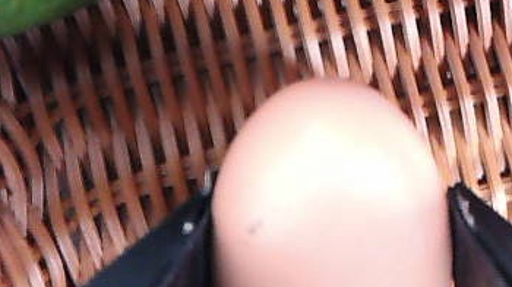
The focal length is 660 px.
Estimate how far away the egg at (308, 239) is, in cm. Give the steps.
Physical size ≈ 3.8 cm
Opposite edges: (214, 239), (449, 239)
Size in the image = 449 - 214 = 235 px
Distance = focal length · physical size / size in the image = 660 · 3.8 / 235 = 10.7 cm
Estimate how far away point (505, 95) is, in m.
0.15
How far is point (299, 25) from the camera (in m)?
0.14
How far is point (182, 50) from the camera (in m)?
0.14
